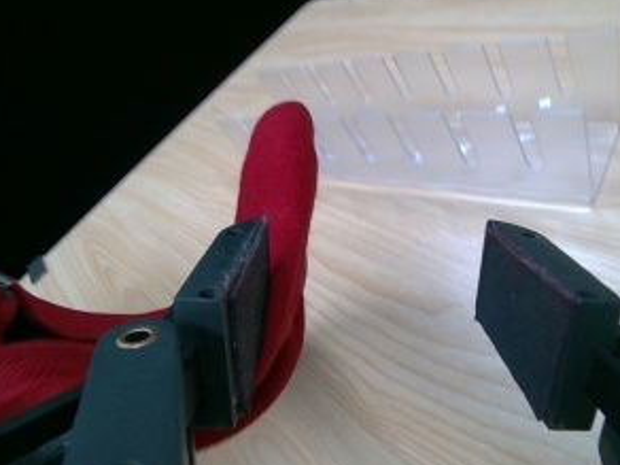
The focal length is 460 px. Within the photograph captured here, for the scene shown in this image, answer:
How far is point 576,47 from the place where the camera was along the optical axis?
0.886 feet

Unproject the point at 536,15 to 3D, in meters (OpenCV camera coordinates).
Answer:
(0.197, -0.189, 0.391)

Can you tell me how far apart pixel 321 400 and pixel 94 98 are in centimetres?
71.4

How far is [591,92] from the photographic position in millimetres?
279

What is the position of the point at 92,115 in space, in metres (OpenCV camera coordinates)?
(-0.363, -0.195, 0.798)

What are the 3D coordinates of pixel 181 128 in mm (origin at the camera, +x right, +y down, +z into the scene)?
(-162, -132, 601)

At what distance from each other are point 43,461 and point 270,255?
0.07 metres

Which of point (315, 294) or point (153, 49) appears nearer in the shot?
point (315, 294)

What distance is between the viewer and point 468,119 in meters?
0.25

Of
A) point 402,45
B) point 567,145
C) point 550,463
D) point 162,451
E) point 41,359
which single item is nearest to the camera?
point 162,451

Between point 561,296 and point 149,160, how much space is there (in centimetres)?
57.9

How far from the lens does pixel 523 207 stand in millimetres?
276

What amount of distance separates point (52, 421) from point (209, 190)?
0.42 meters

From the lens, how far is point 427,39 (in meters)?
0.45

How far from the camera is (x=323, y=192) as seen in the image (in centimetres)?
38.2

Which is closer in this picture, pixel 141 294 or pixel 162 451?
pixel 162 451

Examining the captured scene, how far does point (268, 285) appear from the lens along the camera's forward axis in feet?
0.37

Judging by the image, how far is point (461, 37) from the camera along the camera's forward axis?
426 millimetres

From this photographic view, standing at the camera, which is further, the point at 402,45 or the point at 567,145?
the point at 402,45

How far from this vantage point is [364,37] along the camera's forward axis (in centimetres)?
51.9

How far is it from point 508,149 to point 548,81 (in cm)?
7.4

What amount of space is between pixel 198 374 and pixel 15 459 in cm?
2.6

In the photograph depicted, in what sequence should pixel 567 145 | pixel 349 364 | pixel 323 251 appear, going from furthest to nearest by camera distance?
pixel 323 251 → pixel 349 364 → pixel 567 145
